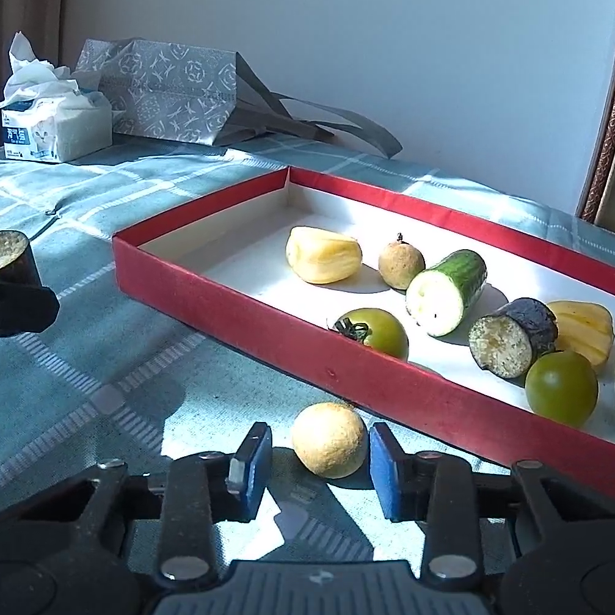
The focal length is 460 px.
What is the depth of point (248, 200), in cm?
32.7
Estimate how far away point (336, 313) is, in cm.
24.5
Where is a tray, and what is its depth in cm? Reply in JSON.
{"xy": [209, 260], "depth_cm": 28.0}
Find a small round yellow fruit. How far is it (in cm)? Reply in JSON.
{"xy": [328, 434], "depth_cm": 14.9}
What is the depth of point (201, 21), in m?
0.742
